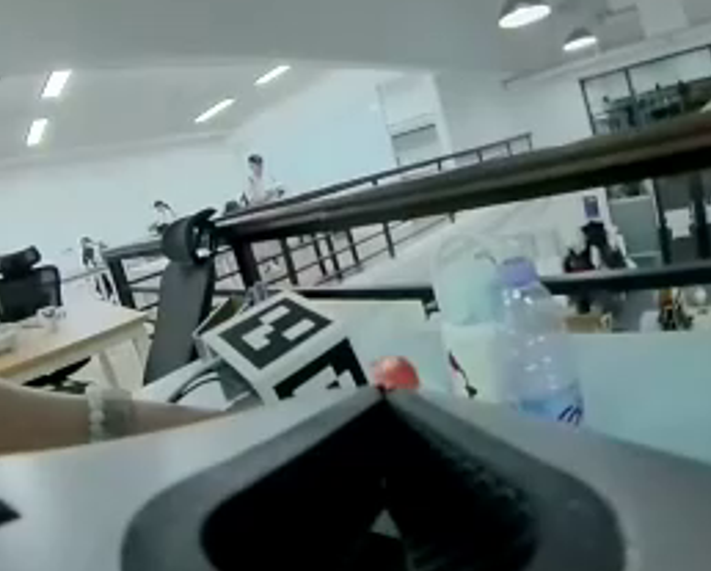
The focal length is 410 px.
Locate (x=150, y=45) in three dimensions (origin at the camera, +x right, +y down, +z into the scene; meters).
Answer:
(-1.421, -1.528, 2.325)

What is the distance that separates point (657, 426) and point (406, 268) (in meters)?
3.777

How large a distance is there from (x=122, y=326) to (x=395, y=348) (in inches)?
49.58

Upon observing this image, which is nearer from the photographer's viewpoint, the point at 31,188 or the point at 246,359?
the point at 246,359

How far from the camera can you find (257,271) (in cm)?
129.6

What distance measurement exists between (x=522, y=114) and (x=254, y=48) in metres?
4.523

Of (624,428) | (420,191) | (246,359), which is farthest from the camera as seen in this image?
(420,191)

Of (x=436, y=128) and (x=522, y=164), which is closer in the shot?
(x=522, y=164)

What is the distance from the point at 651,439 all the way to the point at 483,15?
6120 millimetres

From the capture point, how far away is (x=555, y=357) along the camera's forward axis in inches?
13.53

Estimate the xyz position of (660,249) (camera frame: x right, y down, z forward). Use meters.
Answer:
(5.504, -0.415, 6.443)

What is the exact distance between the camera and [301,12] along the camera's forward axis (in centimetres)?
303.0

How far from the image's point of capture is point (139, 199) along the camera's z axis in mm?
5760

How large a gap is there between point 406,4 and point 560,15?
2638mm

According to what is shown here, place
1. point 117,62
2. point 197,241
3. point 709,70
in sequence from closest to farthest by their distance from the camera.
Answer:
point 197,241 < point 117,62 < point 709,70

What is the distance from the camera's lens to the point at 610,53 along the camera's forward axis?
15.445 ft

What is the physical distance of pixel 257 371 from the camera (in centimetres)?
21.0

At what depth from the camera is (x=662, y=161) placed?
0.473 meters

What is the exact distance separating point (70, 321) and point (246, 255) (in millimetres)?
1140

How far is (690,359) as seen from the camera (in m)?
0.426

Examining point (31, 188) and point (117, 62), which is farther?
point (31, 188)

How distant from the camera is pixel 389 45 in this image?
382.9 centimetres

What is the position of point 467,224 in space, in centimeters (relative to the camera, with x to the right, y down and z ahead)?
(150.3, -78.6, 541.0)
